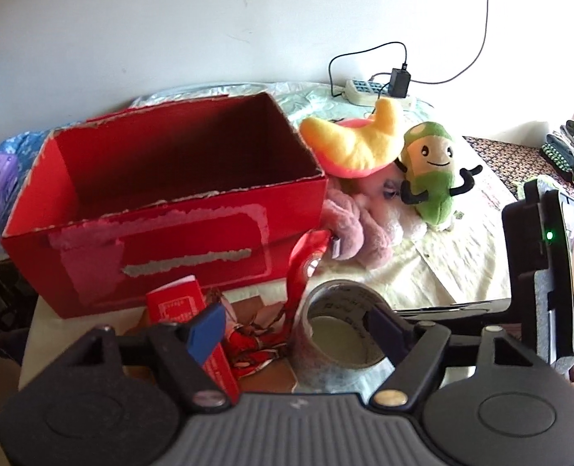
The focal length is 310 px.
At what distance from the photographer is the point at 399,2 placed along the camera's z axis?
0.557 m

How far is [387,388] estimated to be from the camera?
63 mm

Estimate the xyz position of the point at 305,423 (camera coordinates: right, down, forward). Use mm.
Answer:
(3, 37, 53)

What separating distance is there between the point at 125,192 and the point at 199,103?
164 millimetres

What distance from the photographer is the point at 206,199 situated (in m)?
0.217

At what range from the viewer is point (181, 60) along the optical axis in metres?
0.605

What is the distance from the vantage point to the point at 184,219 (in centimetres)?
22.3

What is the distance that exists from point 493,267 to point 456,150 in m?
0.166

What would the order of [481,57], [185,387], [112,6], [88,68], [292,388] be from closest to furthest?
[185,387]
[292,388]
[112,6]
[88,68]
[481,57]

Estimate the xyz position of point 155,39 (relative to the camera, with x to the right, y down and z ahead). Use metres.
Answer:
(-0.301, -0.432, 0.553)

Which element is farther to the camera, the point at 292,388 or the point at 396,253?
the point at 396,253

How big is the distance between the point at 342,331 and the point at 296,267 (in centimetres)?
9.1

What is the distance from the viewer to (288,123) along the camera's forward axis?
298 millimetres

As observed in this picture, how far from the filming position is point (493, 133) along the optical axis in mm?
894

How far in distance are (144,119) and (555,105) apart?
4.551 ft

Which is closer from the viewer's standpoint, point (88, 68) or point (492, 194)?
point (492, 194)

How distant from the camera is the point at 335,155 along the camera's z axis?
309mm

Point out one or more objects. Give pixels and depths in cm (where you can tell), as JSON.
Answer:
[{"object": "printed tape roll", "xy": [340, 330], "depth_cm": 28.3}, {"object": "small red carton", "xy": [214, 356]}, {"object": "open red cardboard box", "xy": [158, 244], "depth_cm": 23.3}, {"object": "red lanyard", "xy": [304, 264], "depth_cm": 24.3}, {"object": "charger", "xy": [399, 83], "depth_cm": 60.6}]
